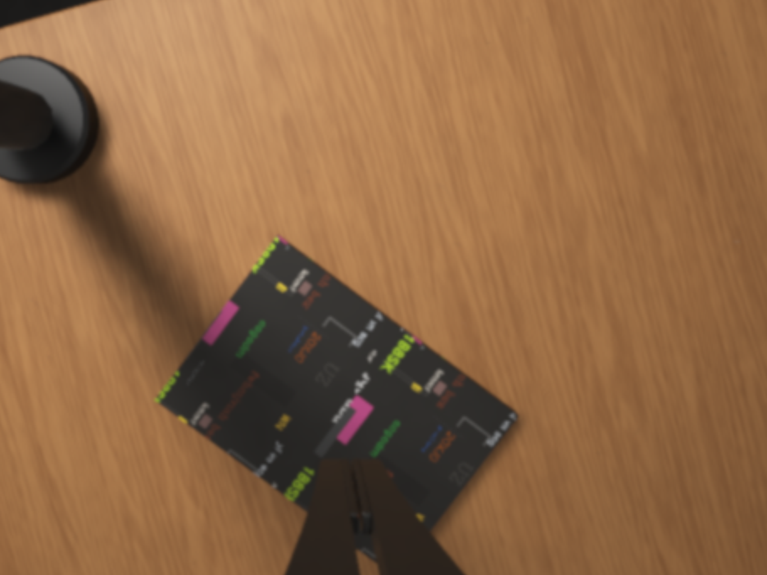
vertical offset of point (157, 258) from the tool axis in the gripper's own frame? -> 1.0 inches up.
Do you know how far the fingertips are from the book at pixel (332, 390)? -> Estimated at 11.2 inches.
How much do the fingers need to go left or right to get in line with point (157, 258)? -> Around 4.6 inches left.
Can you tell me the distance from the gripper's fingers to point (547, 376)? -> It measures 12.9 inches.
